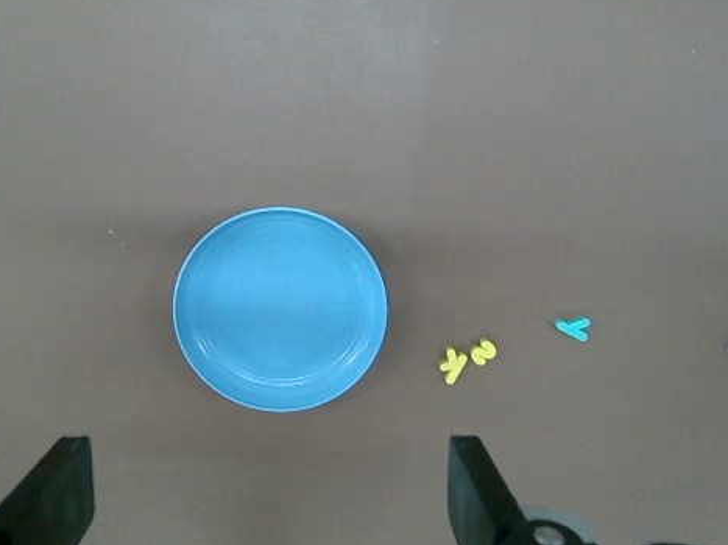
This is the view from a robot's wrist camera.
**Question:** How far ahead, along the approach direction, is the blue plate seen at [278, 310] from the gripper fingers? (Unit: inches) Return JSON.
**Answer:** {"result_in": 16.1}

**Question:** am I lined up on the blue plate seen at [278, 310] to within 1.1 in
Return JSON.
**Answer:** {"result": false}

